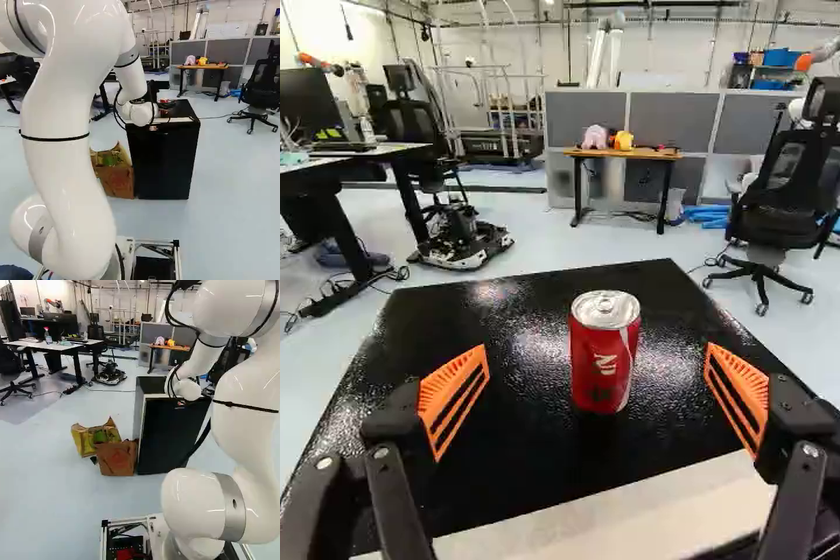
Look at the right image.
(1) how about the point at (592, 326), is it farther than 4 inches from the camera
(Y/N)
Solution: Y.
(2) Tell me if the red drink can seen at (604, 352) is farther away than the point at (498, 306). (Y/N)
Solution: N.
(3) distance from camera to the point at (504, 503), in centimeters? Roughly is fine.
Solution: Somewhere near 20 centimeters.
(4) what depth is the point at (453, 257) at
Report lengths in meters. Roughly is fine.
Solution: It's roughly 2.13 meters from the lens.
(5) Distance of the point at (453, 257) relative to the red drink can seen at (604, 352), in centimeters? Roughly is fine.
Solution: Approximately 209 centimeters.
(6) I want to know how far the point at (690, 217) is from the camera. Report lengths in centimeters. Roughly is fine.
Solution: It's 288 centimeters away.
